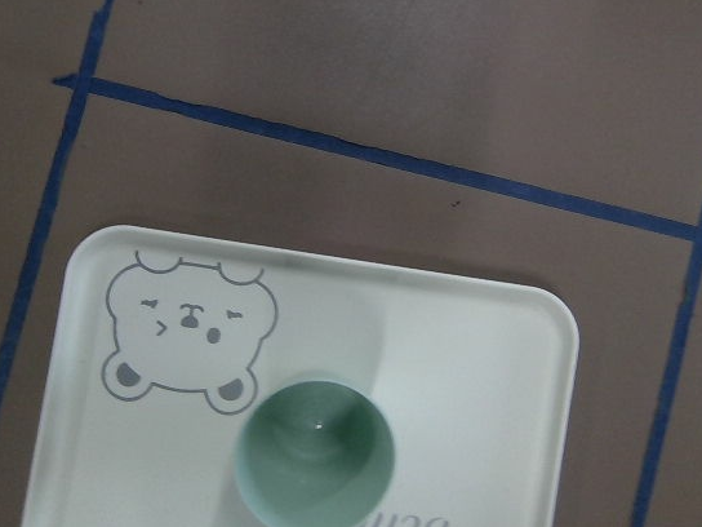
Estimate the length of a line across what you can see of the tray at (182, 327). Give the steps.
Actual size ≈ 31.2 cm
Opposite edges: (46, 385), (561, 462)
Apparent size = √((561 − 46)² + (462 − 385)²) = 521 px
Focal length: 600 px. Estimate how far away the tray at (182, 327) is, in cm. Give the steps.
Distance = focal length × actual size ÷ apparent size = 600 × 31.2 ÷ 521 = 35.9 cm
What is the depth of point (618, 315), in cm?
37.6
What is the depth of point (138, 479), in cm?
35.5
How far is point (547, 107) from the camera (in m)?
0.379
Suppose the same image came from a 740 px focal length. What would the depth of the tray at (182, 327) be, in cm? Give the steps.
Distance = focal length × actual size ÷ apparent size = 740 × 31.2 ÷ 521 = 44.3 cm
